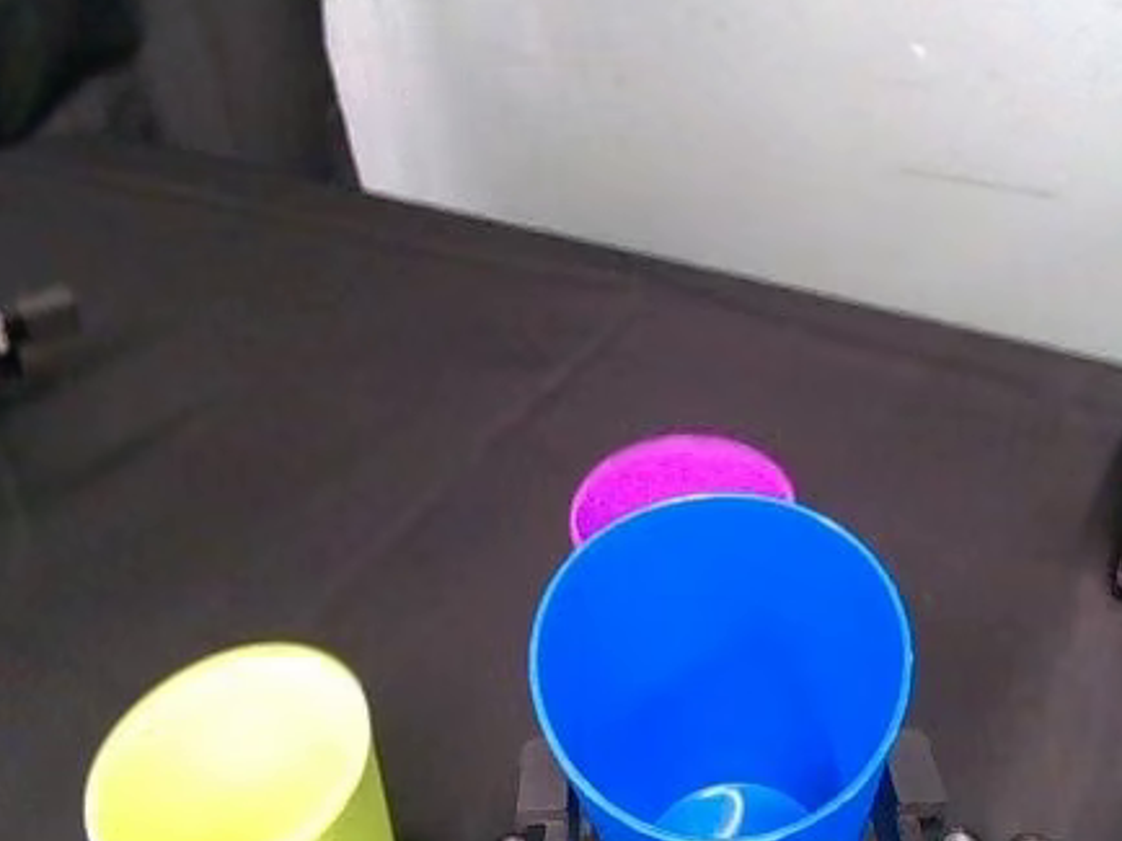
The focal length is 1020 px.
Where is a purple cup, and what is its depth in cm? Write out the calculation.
Location: (678, 467)
Edges: (571, 501), (768, 458)
Apparent size = √((768 - 571)² + (501 - 458)²) = 202 px
True size ≈ 6.2 cm
Depth = focal length × true size / apparent size = 1020 × 6.2 / 202 = 31.3 cm
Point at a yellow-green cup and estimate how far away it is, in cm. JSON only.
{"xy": [233, 803], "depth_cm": 26.1}
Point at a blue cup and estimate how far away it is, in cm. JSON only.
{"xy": [722, 655], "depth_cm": 18.7}
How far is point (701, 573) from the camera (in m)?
0.178
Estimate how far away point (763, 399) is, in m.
0.466
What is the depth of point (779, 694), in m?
0.188
